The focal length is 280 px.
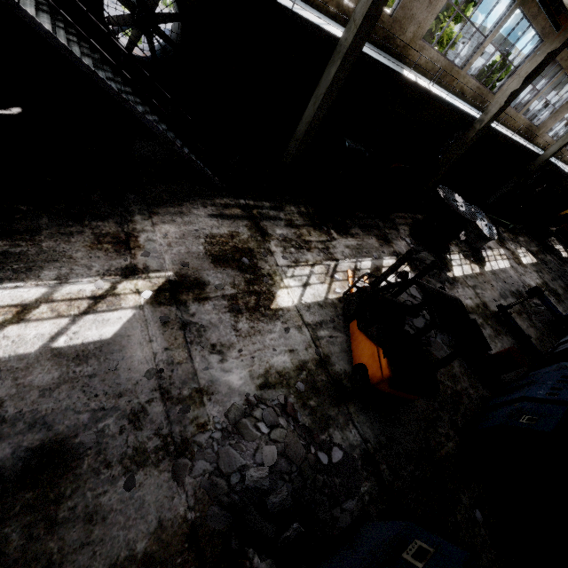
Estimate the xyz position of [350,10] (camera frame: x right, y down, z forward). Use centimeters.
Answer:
(223, -924, 959)

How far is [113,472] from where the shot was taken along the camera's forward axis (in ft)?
12.2

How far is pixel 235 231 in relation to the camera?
7469mm

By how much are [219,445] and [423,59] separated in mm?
16141

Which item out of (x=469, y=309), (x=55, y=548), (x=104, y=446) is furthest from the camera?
(x=469, y=309)

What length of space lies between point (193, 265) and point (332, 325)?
11.7ft

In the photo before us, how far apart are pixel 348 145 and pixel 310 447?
854 cm

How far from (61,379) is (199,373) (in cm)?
192

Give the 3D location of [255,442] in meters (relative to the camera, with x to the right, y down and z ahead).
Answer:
(-0.45, 2.46, 4.41)

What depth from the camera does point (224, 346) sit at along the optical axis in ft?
17.8

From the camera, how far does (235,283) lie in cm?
645

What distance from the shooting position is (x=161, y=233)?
6.34 m

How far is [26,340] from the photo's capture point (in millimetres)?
4133

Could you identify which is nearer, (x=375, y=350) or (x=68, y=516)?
(x=68, y=516)

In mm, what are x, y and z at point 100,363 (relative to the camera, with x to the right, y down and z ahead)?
(-2823, 1224, 4375)

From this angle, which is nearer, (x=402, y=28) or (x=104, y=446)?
(x=104, y=446)

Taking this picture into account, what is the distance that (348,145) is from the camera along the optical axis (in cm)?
911

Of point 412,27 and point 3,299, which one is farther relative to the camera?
point 412,27

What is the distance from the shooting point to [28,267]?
4723 millimetres

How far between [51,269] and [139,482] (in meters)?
3.71

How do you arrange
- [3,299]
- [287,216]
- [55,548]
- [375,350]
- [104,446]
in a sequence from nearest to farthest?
[55,548] → [104,446] → [3,299] → [375,350] → [287,216]

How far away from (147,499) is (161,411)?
108 centimetres

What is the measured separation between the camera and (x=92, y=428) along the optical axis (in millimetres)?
3887
